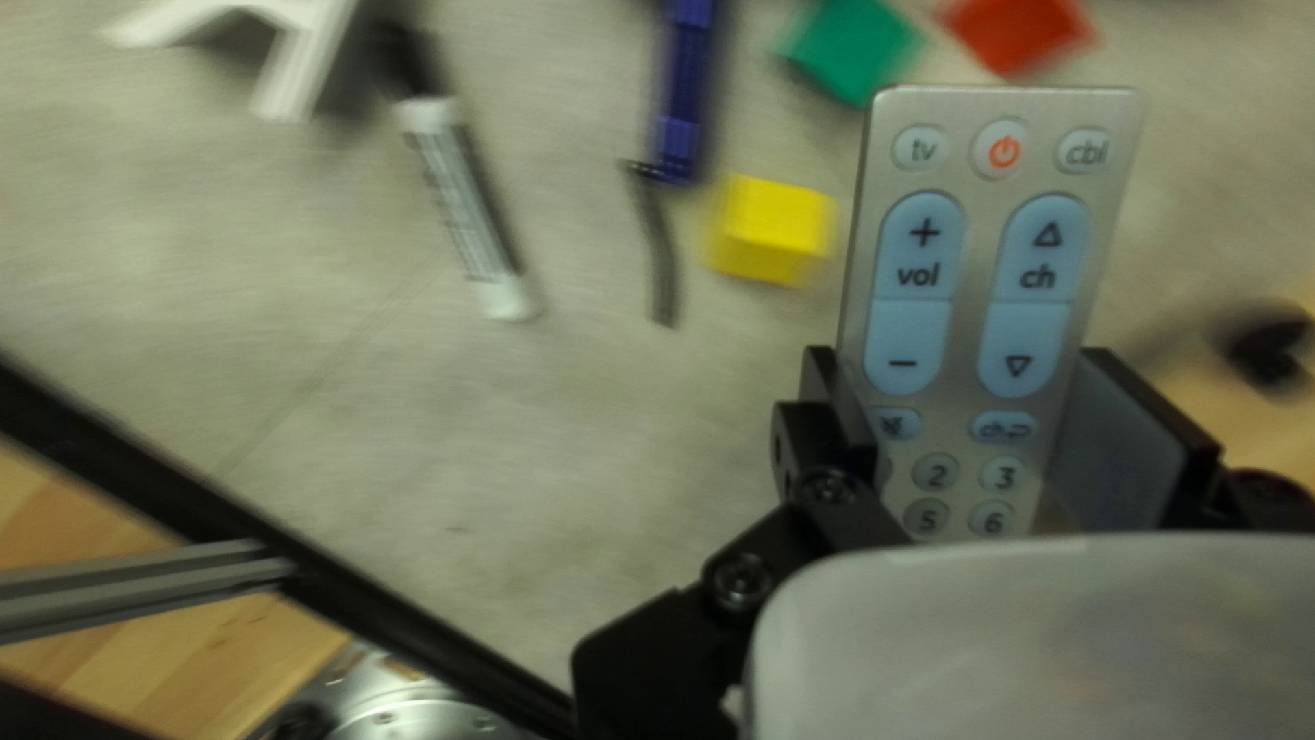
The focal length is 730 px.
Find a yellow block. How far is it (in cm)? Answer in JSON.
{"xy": [769, 245], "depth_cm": 29.1}
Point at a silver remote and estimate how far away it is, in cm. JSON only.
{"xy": [997, 163], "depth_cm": 13.2}
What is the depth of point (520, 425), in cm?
35.5
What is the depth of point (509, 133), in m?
0.29
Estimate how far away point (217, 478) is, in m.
0.34
